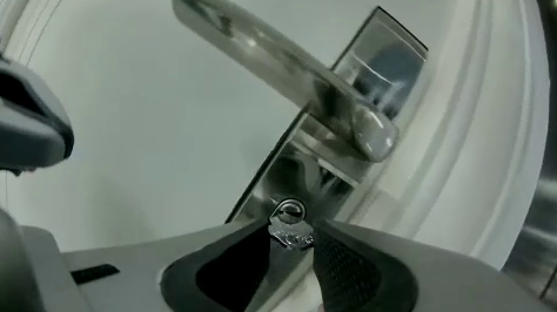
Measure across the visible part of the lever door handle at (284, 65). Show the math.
True size ≈ 2.1 cm
Edge pixels: (270, 85), (299, 46)
Size in the image = √((299 - 270)² + (85 - 46)²) = 49 px
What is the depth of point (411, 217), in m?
0.109
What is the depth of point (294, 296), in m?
0.123
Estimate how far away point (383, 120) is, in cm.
7.3
